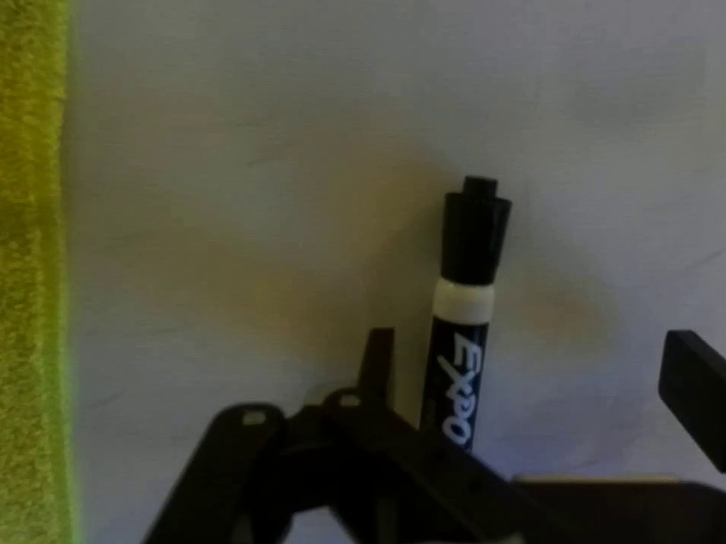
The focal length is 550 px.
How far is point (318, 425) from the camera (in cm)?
11.5
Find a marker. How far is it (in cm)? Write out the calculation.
Pixel: (463, 306)
Opposite edges: (434, 307), (491, 316)
Span in the image = sqrt((491 - 434)^2 + (316 - 307)^2) = 58 px
Physical span ≈ 1.6 cm
Depth = focal length * physical span / span in the image = 550 * 1.6 / 58 = 15.2 cm
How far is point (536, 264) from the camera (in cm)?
16.5
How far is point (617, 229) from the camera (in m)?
0.164
